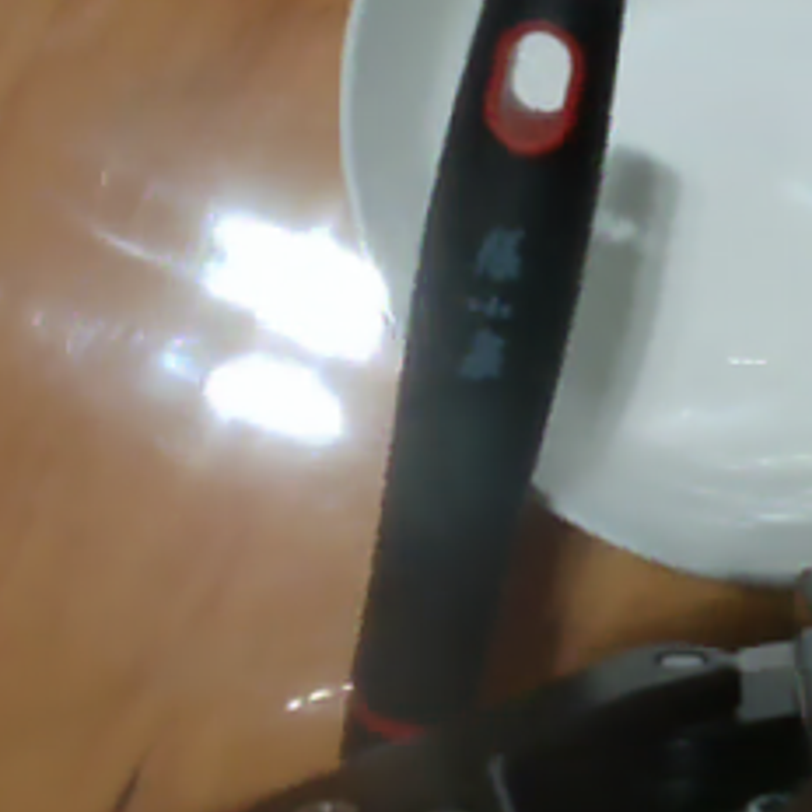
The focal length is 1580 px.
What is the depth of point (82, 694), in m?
0.372
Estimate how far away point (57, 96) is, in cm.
38.6
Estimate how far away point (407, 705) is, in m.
0.262
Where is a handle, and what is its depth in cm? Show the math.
Position in the image: (530, 134)
Edge pixels: (408, 342), (558, 375)
Span in the image = √((558 - 408)² + (375 - 342)²) = 154 px
Physical span ≈ 2.4 cm
Distance from the camera = focal length · physical span / span in the image = 1580 · 2.4 / 154 = 24.6 cm
